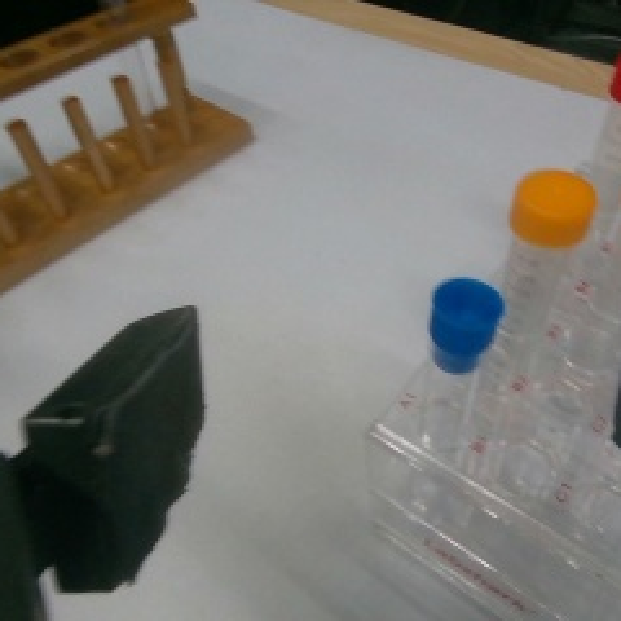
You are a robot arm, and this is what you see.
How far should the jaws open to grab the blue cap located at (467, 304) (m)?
0.014 m
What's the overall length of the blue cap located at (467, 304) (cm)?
2.3 cm
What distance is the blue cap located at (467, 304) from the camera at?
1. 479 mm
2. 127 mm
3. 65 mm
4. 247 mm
2. 127 mm
